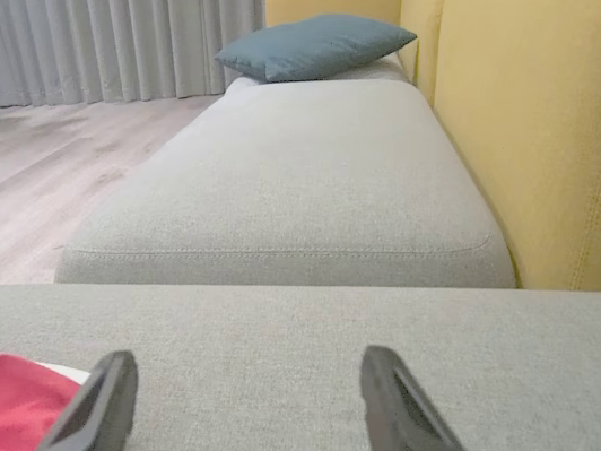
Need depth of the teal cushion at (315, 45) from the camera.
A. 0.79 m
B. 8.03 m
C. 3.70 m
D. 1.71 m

D

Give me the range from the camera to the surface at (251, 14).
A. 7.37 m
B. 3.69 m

B

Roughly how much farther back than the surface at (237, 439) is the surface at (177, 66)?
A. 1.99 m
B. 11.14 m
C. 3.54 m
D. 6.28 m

C

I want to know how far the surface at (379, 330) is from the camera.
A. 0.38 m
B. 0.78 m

A

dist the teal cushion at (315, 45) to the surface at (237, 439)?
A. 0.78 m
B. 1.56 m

B

